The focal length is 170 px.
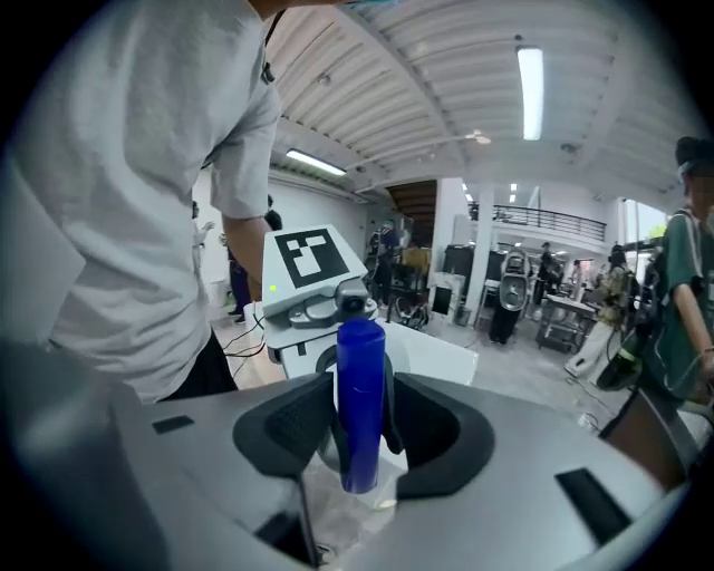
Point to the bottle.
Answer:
(360, 400)

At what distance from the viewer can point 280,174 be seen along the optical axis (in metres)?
2.826

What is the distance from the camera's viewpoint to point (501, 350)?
175.8 centimetres

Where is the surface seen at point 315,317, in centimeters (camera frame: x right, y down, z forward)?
(-3.8, 2.4, 13.3)

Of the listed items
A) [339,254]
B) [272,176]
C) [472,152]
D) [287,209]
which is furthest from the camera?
[287,209]

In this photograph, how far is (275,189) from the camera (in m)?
3.195

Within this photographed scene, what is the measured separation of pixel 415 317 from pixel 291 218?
11.367ft

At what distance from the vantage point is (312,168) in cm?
335.4

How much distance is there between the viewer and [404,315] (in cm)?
242.2

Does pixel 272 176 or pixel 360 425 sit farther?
pixel 272 176

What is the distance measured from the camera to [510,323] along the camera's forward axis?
1.801 m

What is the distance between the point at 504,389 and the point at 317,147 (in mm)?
4298

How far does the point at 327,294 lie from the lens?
144mm

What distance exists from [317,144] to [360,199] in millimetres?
2458

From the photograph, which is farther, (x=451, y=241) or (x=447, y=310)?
(x=451, y=241)

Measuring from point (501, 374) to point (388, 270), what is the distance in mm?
2159

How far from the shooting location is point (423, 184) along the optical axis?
11.069 feet

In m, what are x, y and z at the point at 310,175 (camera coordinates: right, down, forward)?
(-1.279, -2.810, 3.679)
